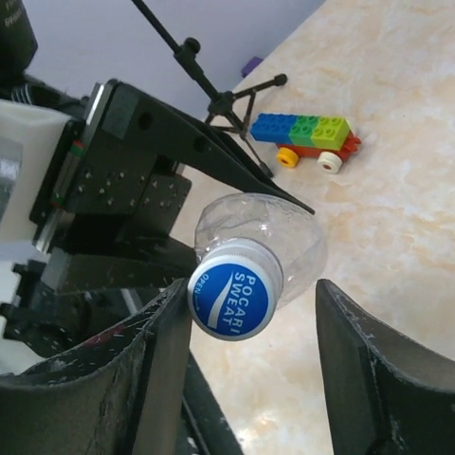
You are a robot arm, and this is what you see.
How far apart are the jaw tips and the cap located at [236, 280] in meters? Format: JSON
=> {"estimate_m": 0.022}
